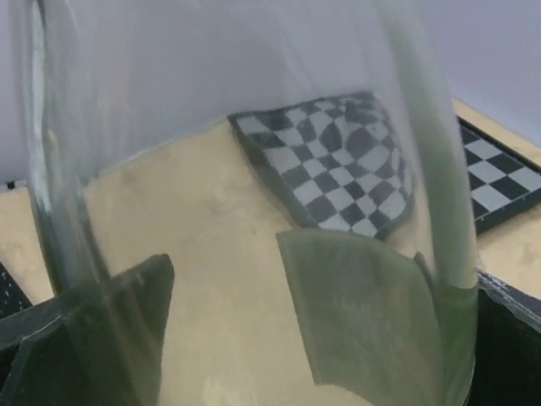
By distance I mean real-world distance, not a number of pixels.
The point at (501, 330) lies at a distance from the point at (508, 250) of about 44 cm.
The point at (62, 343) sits 9 cm from the camera.
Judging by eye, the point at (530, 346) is 9 cm from the camera.
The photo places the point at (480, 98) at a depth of 74 cm.
